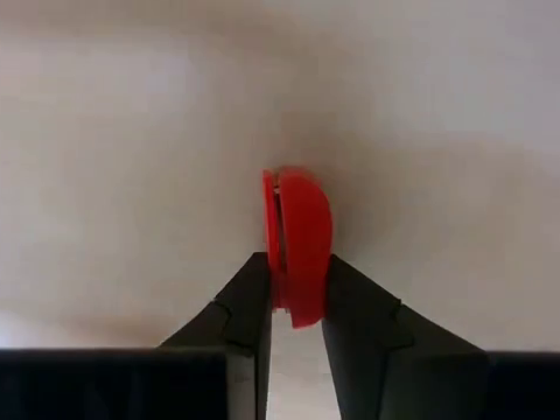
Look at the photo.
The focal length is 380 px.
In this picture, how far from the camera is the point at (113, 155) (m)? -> 0.101 m
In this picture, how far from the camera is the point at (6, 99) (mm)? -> 99 mm
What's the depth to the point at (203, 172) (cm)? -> 10.1 cm
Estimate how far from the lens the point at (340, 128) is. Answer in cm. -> 9.5 cm
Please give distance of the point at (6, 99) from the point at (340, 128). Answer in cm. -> 9.0 cm
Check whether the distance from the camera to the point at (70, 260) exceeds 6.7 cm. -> yes
